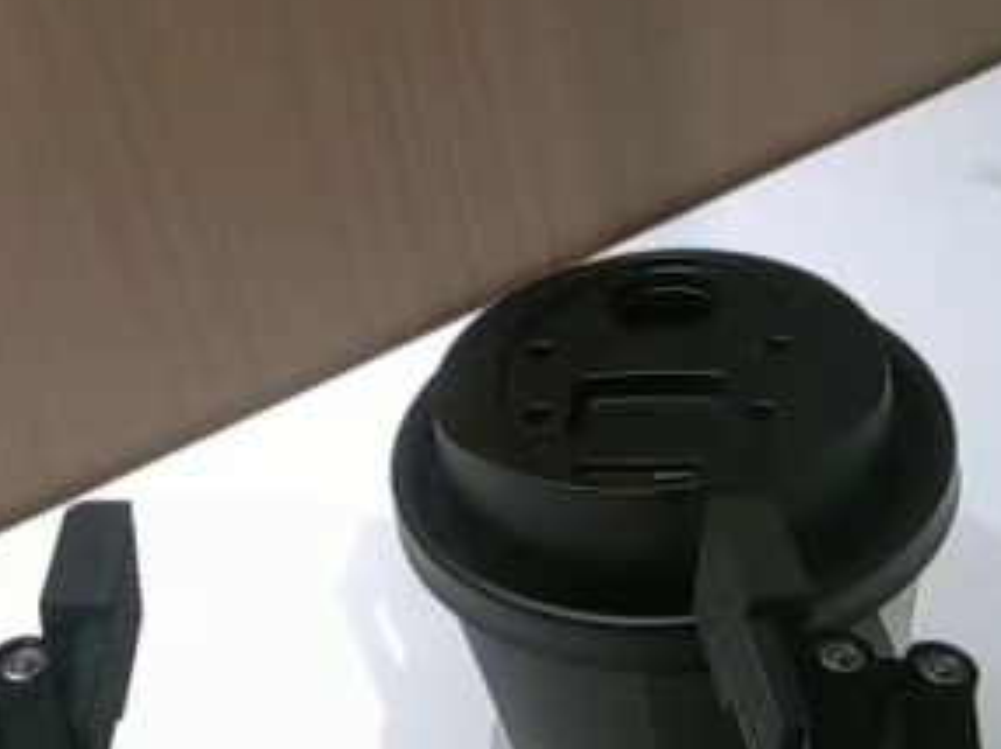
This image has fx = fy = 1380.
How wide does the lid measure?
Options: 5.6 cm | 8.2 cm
8.2 cm
